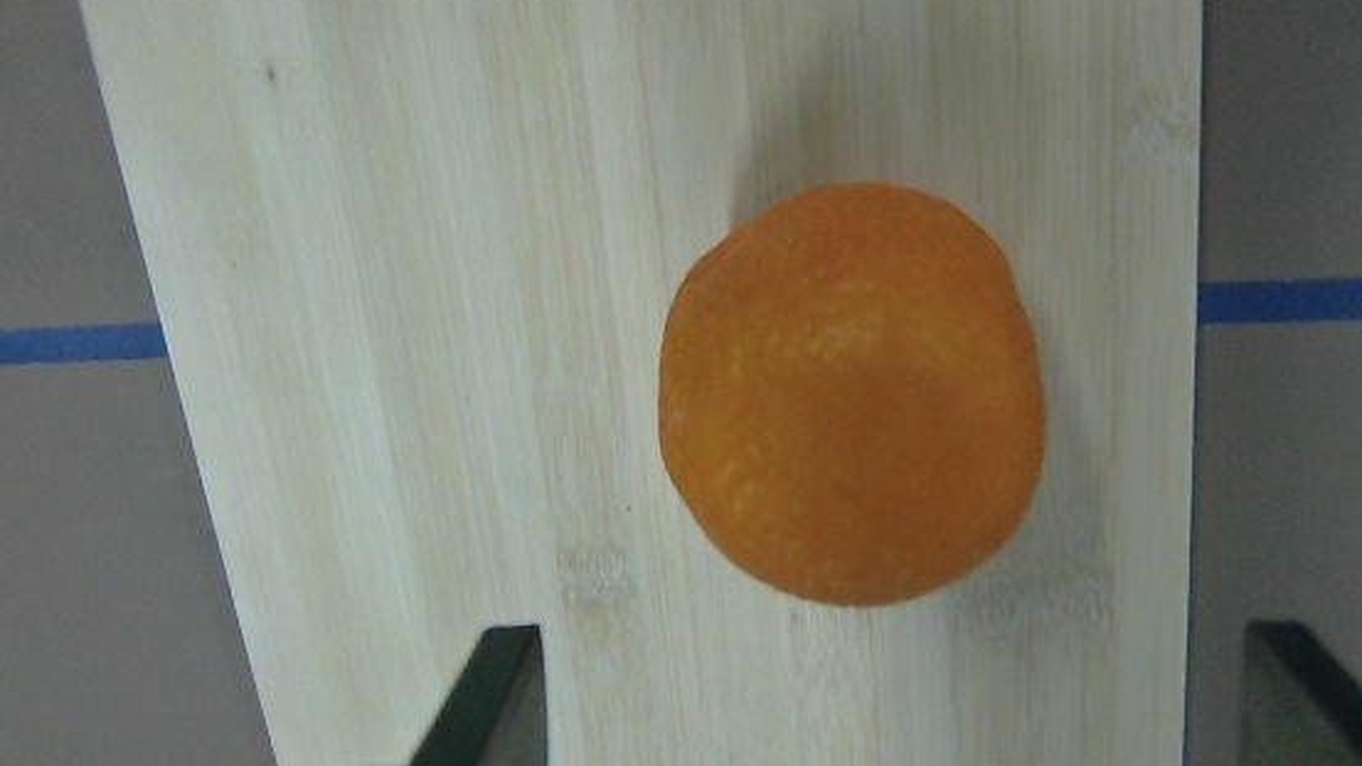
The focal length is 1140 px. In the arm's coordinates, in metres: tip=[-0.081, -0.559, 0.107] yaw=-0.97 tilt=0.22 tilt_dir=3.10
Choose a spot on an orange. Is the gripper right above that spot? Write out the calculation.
Orange: pixel (855, 395)
Going straight down, the gripper lands at: (893, 547)
Error right in the image ≈ -0.007 m
Error up in the image ≈ 0.025 m
Image right, in the arm's axes = (cos(yaw), sin(yaw)) = (cos(-0.97), sin(-0.97)) = (0.565, -0.825)
Image up, in the arm's axes = (-sin(yaw), cos(yaw)) = (0.825, 0.565)
Move = error right · image right + error up · image up = -0.007 · (0.565, -0.825) + 0.025 · (0.825, 0.565) = (0.017, 0.020) m
Goal = tip + move = (-0.081, -0.559) + (0.017, 0.020) = (-0.064, -0.539) m
Distance to move = √(0.017² + 0.020²) = 0.026 m
Lined up (within 0.02 m)? 0.026 ≥ 0.02, so no
